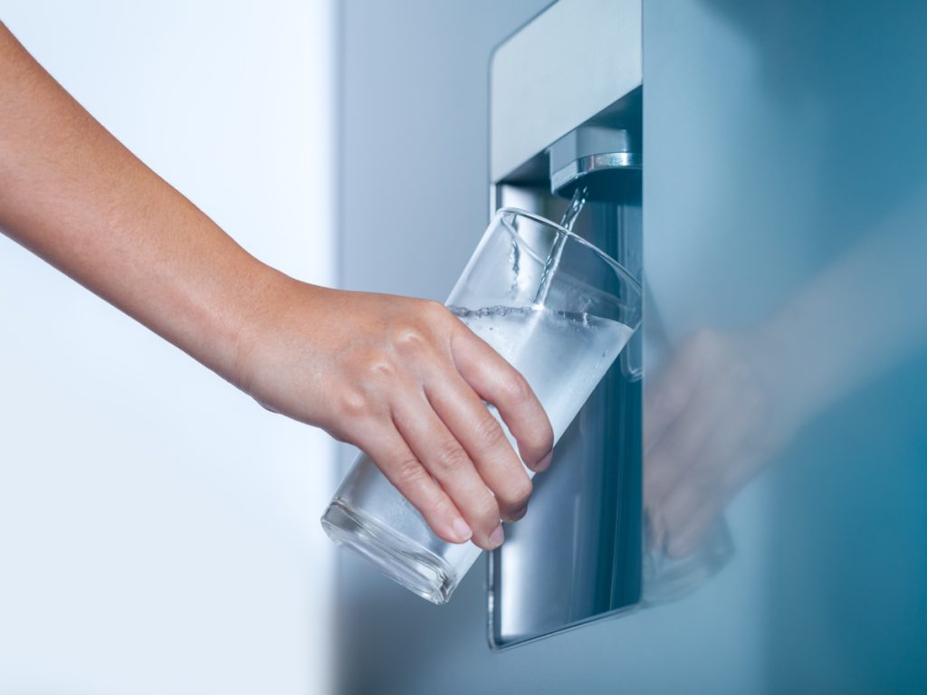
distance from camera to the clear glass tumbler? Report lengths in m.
0.568 m.
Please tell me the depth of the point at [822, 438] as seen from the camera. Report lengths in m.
0.492 m.
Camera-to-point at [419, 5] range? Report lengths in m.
0.787 m.
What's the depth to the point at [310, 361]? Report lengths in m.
0.545 m.
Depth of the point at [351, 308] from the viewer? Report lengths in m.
0.550 m.
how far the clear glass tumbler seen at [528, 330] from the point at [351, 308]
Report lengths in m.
0.067 m.
